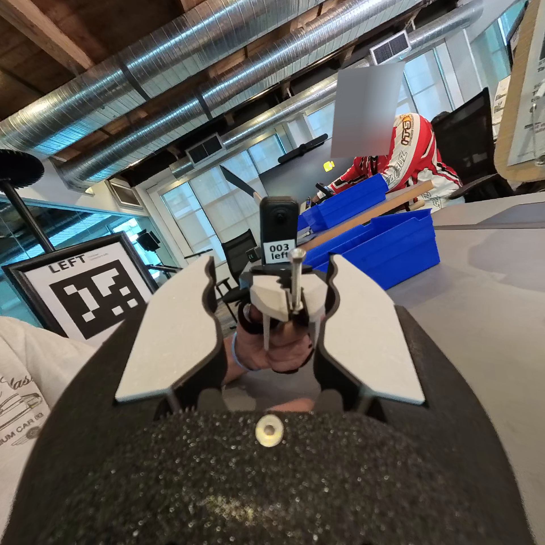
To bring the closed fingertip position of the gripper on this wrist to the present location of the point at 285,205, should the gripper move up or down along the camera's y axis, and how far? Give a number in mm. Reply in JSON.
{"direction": "up", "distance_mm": 66}

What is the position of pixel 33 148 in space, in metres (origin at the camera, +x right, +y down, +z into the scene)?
(-2.554, -1.320, 2.442)

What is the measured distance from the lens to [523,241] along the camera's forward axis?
36.0 centimetres

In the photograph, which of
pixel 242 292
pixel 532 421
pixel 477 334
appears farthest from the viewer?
pixel 242 292

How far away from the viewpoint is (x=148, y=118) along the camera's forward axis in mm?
2947

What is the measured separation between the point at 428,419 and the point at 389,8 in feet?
15.285

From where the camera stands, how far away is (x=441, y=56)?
4613 millimetres

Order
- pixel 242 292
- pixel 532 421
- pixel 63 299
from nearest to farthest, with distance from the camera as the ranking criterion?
pixel 532 421, pixel 63 299, pixel 242 292

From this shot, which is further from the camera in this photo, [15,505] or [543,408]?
[543,408]

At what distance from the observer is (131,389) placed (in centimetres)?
6.0

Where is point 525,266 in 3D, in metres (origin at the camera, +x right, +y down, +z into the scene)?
(0.335, -0.007, 0.303)

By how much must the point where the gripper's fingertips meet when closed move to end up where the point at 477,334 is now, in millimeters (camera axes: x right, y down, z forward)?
(217, 75, 98)

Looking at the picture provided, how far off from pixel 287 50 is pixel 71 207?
339.9 centimetres

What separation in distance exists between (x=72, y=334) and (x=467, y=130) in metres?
1.961

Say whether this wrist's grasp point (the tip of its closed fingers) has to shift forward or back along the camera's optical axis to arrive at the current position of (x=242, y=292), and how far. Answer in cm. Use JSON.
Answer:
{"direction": "forward", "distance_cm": 225.1}

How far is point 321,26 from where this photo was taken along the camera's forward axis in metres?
2.769

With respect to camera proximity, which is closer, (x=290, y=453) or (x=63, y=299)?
(x=290, y=453)

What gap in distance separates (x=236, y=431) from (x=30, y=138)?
3644 mm

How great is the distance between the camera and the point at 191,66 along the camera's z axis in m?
2.375

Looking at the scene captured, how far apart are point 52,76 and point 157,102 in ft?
3.374

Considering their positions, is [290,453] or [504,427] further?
[504,427]

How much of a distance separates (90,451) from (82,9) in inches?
137.82

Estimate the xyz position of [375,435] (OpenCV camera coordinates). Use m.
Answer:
(0.022, 0.035, 0.049)

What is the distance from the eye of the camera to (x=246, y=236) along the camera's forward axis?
8.803ft

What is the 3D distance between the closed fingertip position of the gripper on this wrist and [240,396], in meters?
0.276

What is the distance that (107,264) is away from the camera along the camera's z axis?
23.62 inches

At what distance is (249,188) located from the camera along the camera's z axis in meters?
1.278
